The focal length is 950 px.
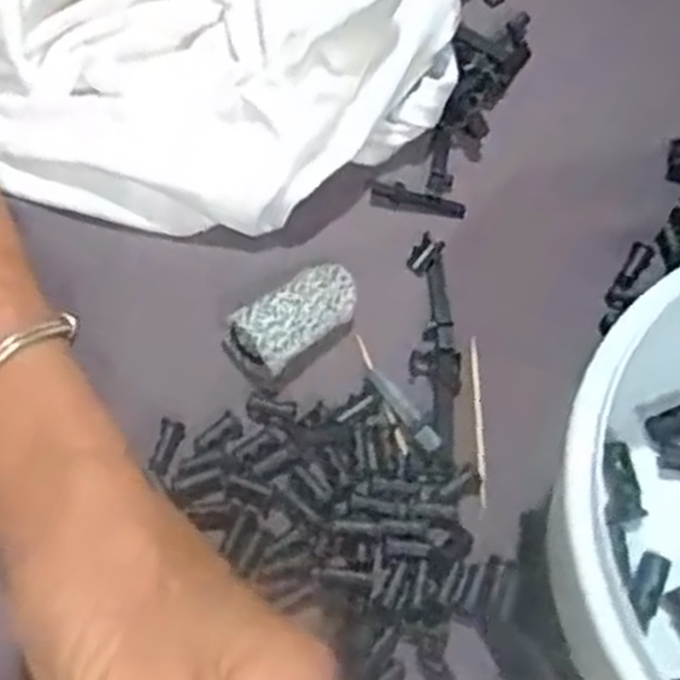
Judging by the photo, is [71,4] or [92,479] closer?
[92,479]

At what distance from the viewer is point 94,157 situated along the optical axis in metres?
0.334

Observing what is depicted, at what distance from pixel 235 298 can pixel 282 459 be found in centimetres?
6.3

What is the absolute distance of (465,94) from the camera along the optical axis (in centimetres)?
36.5

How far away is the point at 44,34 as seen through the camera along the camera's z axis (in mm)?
348

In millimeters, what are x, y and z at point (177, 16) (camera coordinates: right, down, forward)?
(-61, -122, 351)

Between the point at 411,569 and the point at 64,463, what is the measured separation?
0.115 metres

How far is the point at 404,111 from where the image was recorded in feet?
1.149

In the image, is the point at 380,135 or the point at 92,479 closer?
the point at 92,479

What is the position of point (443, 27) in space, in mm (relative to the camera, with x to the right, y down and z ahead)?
(38, -115, 346)

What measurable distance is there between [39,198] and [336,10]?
0.420 ft

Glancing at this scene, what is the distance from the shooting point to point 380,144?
355mm

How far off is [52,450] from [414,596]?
0.120 meters

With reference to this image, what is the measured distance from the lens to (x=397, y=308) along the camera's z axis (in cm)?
33.6

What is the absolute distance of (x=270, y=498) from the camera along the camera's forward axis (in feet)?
1.003

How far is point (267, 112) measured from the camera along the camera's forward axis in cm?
32.0

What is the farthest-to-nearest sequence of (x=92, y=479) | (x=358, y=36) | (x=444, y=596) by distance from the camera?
(x=358, y=36) → (x=444, y=596) → (x=92, y=479)

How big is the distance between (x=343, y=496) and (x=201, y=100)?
146 mm

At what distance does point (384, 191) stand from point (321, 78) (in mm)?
51

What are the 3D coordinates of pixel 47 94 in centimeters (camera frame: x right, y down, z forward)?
(-10.7, -8.9, 33.8)

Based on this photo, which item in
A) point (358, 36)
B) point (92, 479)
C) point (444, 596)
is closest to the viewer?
point (92, 479)

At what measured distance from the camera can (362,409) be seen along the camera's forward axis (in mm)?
319

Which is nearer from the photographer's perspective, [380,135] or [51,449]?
[51,449]
